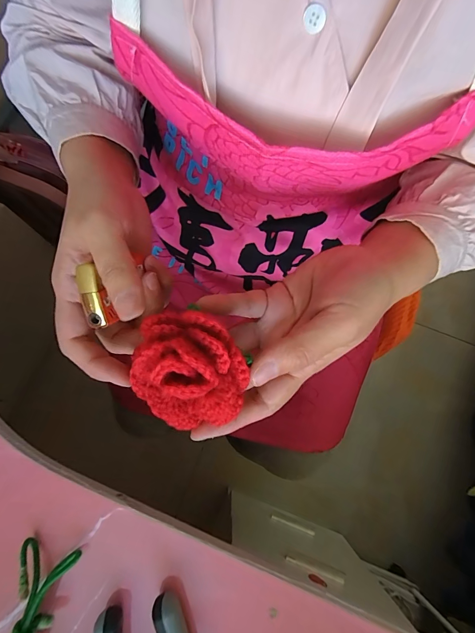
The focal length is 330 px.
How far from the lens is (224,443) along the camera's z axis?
954 millimetres

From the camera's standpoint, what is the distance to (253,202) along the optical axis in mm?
325

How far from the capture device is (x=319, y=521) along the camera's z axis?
0.902 metres

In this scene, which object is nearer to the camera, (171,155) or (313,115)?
(313,115)

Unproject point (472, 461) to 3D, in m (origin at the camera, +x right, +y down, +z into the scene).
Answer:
(0.582, 0.360, 0.813)

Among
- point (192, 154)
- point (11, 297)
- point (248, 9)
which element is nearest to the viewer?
point (248, 9)

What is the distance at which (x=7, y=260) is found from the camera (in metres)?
0.880

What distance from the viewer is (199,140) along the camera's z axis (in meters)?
0.225

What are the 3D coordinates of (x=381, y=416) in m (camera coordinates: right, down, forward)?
(0.516, 0.360, 1.179)

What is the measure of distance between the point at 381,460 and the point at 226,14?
1.180 metres

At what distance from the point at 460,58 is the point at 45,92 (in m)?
0.274

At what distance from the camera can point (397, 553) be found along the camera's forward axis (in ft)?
2.896

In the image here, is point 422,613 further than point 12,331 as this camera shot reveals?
No

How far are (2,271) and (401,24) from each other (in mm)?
1004

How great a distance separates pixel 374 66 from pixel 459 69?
44 millimetres

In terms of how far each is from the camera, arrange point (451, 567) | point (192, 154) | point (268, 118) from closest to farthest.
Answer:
point (268, 118) < point (192, 154) < point (451, 567)

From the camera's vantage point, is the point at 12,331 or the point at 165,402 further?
the point at 12,331

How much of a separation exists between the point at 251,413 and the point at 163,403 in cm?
5.1

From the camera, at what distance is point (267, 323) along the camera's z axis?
223 millimetres

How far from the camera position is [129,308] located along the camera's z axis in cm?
17.3

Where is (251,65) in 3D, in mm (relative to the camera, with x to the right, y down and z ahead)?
(8, -141, 184)

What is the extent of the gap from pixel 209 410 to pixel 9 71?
312mm

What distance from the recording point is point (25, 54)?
25.1cm
